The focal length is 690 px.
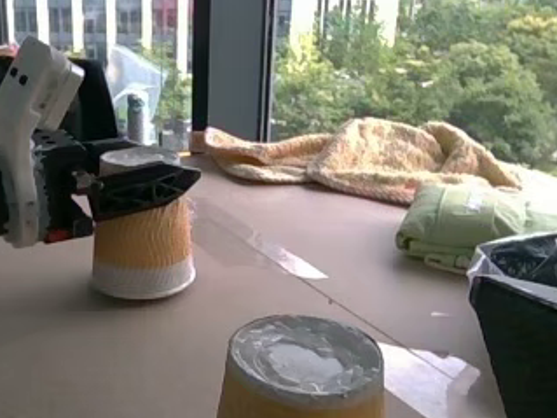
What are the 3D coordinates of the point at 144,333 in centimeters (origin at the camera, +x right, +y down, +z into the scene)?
(-8.1, 7.5, 41.0)

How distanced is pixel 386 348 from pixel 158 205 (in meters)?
0.158

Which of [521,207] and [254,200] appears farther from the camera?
[254,200]

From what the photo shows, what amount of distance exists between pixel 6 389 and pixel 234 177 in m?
0.422

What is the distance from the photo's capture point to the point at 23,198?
37.0 centimetres

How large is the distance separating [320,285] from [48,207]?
198 millimetres

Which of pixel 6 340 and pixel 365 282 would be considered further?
pixel 365 282

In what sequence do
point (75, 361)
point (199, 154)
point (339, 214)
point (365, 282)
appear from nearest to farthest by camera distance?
point (75, 361) < point (365, 282) < point (339, 214) < point (199, 154)

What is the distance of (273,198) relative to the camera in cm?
67.6

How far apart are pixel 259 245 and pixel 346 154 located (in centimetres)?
21.9

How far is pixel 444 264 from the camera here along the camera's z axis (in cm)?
52.2

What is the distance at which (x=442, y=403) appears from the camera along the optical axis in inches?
14.46

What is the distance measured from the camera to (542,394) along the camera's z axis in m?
0.090

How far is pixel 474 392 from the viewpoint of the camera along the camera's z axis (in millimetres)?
379

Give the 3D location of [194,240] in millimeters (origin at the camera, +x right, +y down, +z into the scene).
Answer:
(-68, 25, 555)

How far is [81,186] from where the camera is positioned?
1.298 feet

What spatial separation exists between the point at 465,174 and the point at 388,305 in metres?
0.291

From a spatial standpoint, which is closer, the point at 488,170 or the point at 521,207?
the point at 521,207

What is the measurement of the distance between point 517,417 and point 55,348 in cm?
33.2

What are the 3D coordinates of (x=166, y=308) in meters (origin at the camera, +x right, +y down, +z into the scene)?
(-0.072, 0.064, 0.442)

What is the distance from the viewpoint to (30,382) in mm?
350

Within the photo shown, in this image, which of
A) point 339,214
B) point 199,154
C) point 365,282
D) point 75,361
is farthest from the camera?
point 199,154

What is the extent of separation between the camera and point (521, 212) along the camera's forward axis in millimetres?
532
